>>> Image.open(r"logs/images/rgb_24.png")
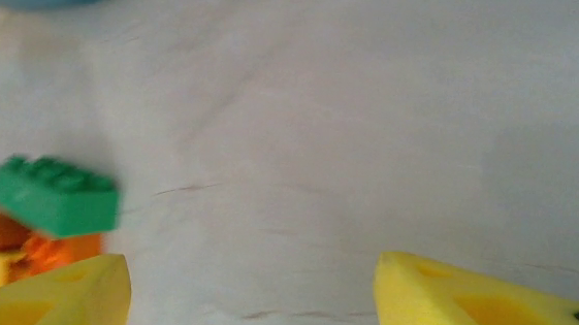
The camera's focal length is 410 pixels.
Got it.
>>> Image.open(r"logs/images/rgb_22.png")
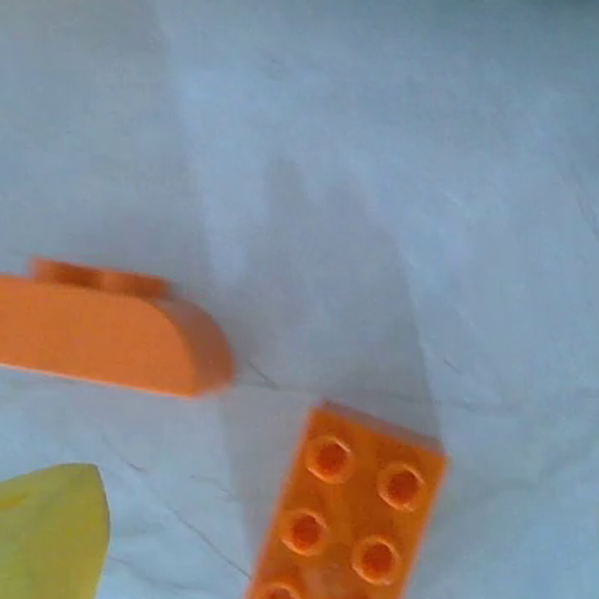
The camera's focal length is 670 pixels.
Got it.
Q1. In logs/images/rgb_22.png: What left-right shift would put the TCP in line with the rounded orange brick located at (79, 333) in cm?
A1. Left: 5.7 centimeters

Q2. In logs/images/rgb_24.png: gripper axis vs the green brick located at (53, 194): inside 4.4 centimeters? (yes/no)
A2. No

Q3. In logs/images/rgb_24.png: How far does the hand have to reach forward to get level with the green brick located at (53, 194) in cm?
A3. ~7.1 centimeters

